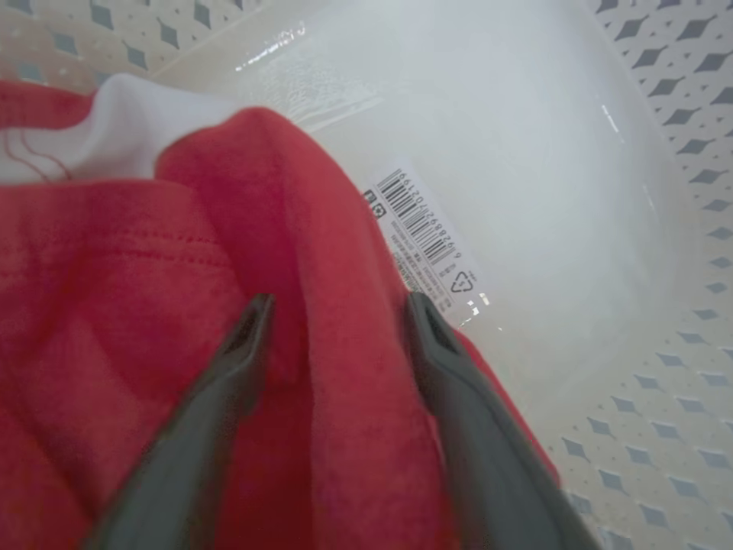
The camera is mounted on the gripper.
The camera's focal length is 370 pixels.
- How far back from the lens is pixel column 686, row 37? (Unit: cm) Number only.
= 12.0
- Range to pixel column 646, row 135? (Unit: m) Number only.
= 0.141
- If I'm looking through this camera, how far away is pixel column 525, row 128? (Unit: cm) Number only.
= 15.0
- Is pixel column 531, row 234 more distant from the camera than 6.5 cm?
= Yes
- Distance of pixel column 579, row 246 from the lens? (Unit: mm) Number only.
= 154
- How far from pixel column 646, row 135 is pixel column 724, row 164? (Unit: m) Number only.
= 0.027
